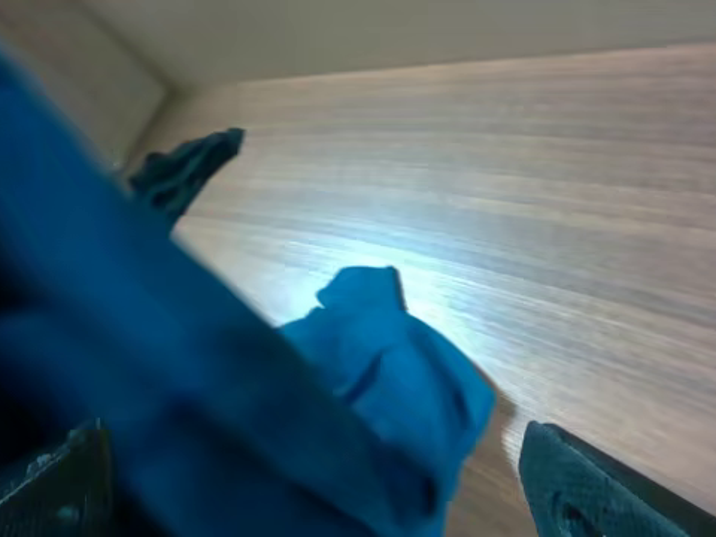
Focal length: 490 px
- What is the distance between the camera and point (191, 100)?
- Approximately 891 millimetres.
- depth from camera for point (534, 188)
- I'd estimate 413 millimetres.
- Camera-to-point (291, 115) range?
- Somewhere near 673 millimetres.
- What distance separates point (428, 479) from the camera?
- Somewhere near 329 millimetres.
